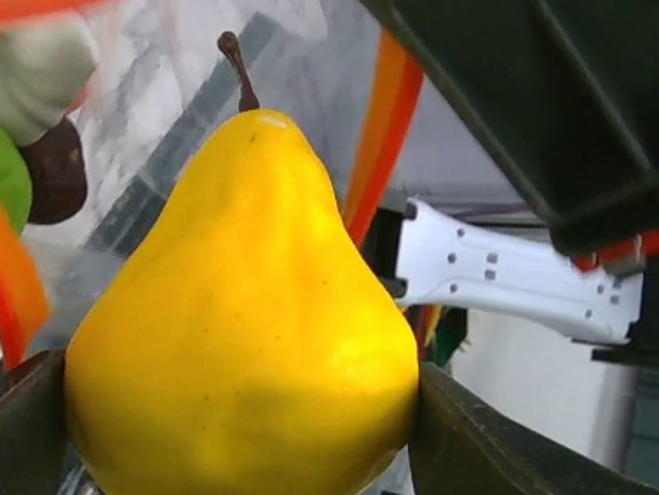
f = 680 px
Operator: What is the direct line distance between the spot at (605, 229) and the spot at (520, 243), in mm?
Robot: ~295 millimeters
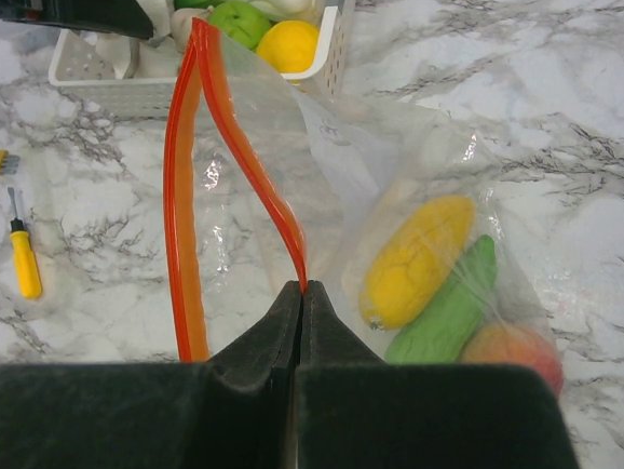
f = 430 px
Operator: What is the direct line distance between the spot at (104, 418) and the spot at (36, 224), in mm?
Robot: ~563 millimeters
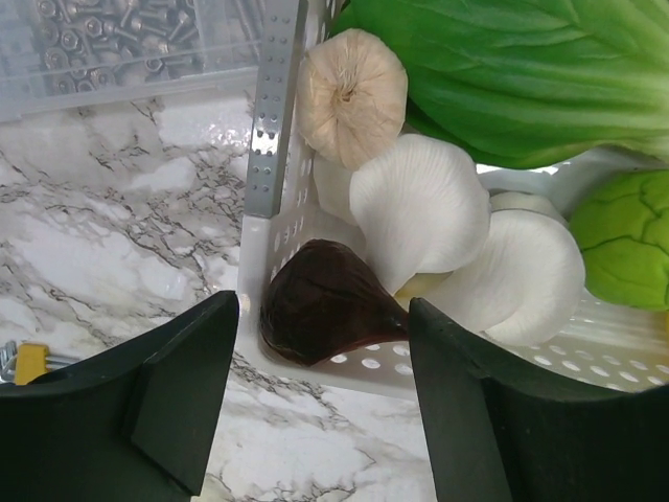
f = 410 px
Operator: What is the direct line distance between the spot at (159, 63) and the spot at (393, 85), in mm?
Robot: ~141 millimeters
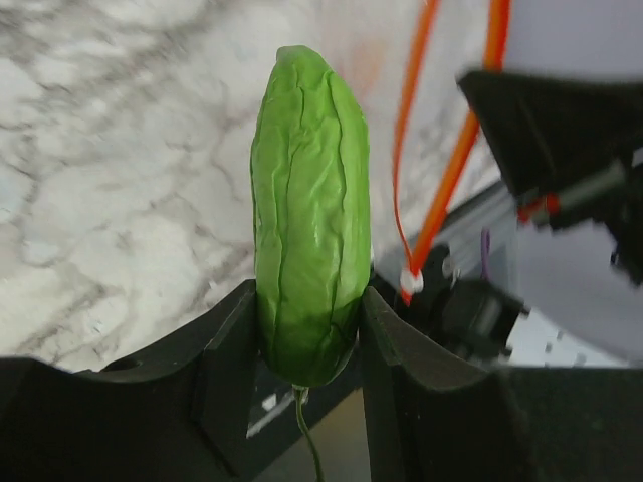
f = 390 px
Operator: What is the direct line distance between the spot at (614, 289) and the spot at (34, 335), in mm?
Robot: ~749 millimeters
